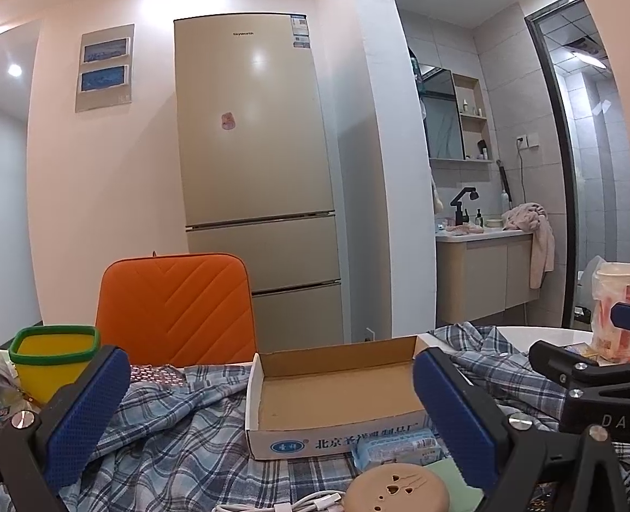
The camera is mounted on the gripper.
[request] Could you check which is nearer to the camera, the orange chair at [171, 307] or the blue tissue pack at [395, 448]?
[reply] The blue tissue pack
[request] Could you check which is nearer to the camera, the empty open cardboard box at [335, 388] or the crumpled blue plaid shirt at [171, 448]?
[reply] The crumpled blue plaid shirt
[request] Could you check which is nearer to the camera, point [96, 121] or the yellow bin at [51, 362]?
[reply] The yellow bin at [51, 362]
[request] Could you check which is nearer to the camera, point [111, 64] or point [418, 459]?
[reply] Point [418, 459]
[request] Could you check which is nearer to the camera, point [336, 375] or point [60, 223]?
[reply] Point [336, 375]
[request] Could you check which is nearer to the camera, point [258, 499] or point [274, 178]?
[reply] Point [258, 499]
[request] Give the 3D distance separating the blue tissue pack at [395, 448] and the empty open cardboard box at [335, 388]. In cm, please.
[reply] 17.2 cm
